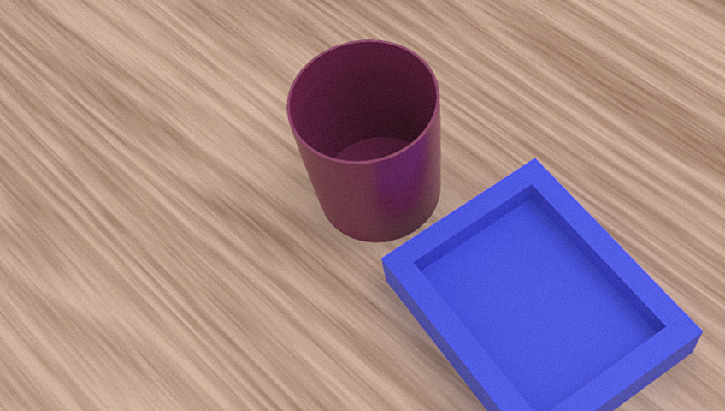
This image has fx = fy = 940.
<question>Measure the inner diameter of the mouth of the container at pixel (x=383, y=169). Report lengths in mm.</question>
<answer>51 mm.</answer>
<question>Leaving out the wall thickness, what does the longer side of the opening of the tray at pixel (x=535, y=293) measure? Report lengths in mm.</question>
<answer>71 mm.</answer>
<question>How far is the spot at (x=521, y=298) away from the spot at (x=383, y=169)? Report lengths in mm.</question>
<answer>70 mm.</answer>
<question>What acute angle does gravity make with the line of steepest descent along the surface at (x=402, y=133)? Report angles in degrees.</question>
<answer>3°.</answer>
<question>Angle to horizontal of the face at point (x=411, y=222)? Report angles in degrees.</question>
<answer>87°.</answer>
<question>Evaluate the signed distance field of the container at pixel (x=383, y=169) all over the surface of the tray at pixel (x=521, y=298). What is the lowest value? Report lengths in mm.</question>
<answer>10 mm.</answer>
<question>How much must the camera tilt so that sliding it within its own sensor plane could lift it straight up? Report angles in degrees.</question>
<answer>59°.</answer>
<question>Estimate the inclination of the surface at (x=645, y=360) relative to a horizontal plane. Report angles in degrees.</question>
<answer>0°.</answer>
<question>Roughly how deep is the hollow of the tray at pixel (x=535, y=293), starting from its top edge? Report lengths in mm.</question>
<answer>10 mm.</answer>
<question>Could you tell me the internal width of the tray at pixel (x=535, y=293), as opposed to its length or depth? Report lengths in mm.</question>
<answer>54 mm.</answer>
